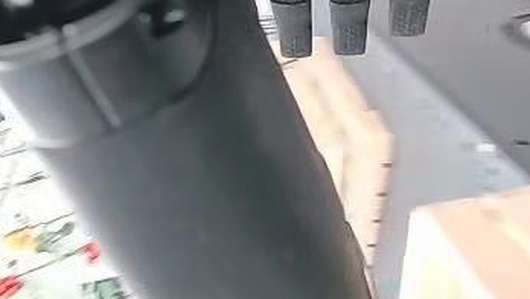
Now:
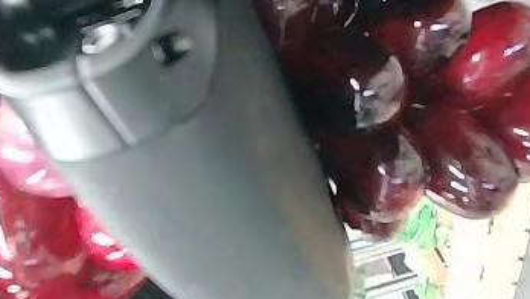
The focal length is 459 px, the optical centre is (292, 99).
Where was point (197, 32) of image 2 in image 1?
moved
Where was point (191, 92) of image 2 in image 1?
moved
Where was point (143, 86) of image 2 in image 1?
moved
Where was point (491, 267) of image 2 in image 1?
hidden
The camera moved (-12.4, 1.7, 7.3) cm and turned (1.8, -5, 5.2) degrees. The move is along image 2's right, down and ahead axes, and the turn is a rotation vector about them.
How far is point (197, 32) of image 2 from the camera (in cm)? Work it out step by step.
Same point in image 1: it moved, so can't triangulate
Depth ≈ 5.5 cm
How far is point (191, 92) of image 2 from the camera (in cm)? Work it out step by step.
Same point in image 1: it moved, so can't triangulate
Depth ≈ 5.4 cm
